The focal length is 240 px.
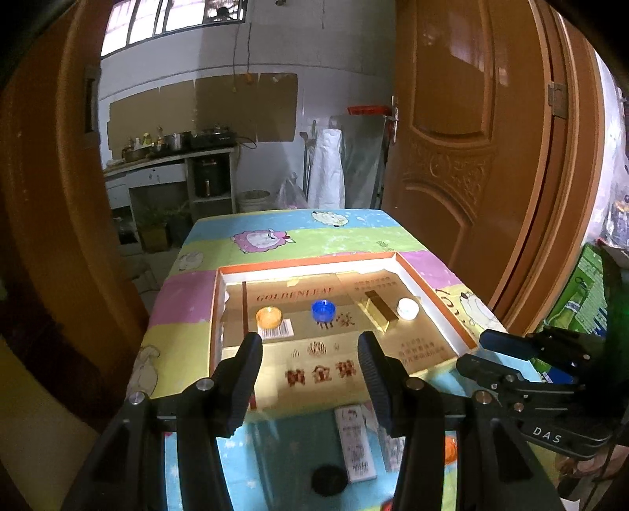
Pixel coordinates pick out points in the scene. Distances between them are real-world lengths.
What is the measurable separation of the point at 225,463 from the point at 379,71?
2.659 meters

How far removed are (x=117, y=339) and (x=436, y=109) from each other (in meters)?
1.071

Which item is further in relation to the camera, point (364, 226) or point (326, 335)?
point (364, 226)

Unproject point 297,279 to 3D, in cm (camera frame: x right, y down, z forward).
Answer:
(-2.2, 0.7, 37.9)

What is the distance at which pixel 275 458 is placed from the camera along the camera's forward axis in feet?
0.538

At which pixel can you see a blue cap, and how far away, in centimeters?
(324, 309), 29.9 centimeters

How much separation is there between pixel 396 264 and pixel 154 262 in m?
1.757

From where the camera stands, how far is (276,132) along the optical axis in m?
1.831

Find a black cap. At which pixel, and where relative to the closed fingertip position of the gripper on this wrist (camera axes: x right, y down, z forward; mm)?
(329,480), offset (15, 132, 12)

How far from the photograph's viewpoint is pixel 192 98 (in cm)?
144.9

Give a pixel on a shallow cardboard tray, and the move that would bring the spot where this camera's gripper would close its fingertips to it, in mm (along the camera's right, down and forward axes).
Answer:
(429, 293), offset (174, -7, 194)

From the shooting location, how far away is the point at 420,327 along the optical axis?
0.982 ft

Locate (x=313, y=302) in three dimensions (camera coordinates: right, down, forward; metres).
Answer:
(0.003, 0.038, 0.333)

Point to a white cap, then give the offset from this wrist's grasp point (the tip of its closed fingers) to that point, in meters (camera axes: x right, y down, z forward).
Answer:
[407,308], offset (0.131, 0.011, 0.180)

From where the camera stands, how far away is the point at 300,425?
19.4 cm

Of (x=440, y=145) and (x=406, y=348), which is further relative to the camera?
(x=440, y=145)

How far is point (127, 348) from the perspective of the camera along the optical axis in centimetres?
22.6

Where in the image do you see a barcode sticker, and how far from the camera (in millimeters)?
[277,333], 277 millimeters

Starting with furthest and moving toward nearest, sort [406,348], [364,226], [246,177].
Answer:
[246,177] → [364,226] → [406,348]

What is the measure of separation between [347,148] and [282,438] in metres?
2.233

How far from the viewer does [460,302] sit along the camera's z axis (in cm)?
35.2

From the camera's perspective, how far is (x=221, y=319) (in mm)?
290

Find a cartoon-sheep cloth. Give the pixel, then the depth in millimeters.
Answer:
(353, 235), 533 millimeters
